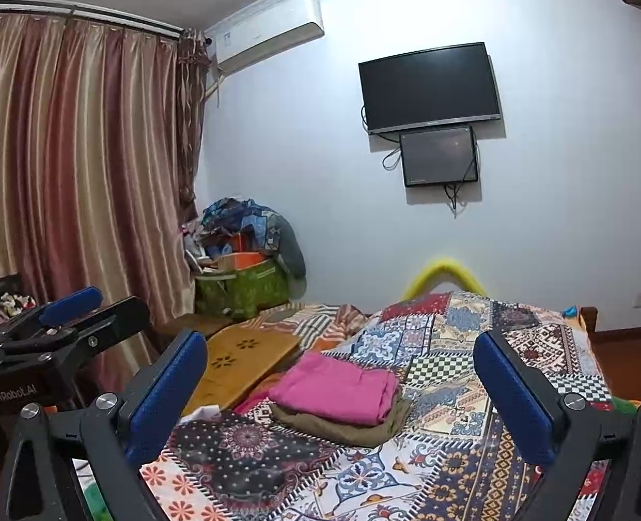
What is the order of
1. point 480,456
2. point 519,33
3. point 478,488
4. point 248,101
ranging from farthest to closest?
point 248,101 > point 519,33 > point 480,456 > point 478,488

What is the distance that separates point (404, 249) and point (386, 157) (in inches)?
20.84

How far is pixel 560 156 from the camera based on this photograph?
1.243 meters

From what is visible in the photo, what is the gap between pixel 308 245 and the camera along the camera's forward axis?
6.776 feet

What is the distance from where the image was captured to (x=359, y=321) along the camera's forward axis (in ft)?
4.214

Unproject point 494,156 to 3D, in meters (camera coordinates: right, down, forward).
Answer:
(0.898, -0.533, 1.423)

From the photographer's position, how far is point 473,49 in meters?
1.256

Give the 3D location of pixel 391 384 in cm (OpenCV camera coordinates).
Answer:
(14.6, 26.1, 62.3)

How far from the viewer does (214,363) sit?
0.976 m

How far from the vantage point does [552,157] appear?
1266 millimetres

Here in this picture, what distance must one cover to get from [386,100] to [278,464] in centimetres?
168.6

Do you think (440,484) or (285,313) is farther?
(285,313)

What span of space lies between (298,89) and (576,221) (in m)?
1.844

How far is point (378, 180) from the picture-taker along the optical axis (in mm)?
1758

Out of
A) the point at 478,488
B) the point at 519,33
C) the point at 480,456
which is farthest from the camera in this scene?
the point at 519,33

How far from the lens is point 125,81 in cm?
155.4

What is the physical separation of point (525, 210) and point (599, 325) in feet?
2.855

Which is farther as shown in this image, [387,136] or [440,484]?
[387,136]

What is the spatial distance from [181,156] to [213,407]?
1.951 meters

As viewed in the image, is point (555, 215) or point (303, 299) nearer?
point (555, 215)

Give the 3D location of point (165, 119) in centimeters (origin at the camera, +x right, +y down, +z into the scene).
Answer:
(-111.7, -98.3, 192.1)

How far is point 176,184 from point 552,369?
2.281m

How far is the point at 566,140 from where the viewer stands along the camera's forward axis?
47.28 inches
